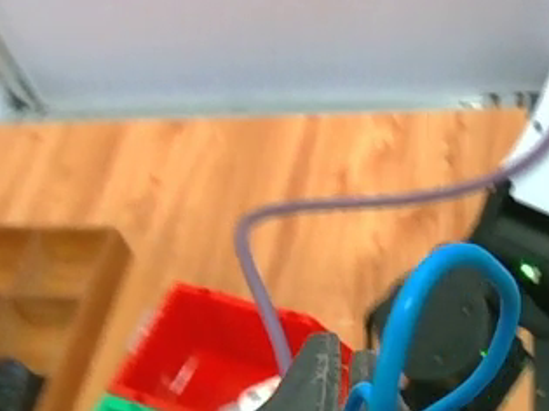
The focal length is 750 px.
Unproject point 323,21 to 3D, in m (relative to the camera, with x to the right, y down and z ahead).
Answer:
(0.061, -0.220, 0.924)

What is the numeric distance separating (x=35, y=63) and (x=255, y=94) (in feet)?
0.978

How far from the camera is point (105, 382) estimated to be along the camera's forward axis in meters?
0.737

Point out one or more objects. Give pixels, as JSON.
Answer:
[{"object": "blue cable", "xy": [454, 336]}]

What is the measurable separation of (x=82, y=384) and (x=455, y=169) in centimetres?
44.5

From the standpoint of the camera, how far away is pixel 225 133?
93.6cm

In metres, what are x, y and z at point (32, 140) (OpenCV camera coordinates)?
(-0.309, -0.082, 1.010)

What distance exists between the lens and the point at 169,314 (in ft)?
2.247

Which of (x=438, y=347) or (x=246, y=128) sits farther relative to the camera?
(x=246, y=128)

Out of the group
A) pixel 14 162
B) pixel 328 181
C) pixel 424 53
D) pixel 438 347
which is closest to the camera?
pixel 438 347

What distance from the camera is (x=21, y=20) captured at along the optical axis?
1.005 metres

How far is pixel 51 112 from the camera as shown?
42.80 inches

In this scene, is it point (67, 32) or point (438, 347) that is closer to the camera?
point (438, 347)

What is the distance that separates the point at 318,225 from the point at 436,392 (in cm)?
45.6

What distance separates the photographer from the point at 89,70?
105.0 cm

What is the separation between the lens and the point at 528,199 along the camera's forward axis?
0.420m

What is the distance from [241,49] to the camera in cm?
97.8

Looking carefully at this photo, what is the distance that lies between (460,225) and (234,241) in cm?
24.5
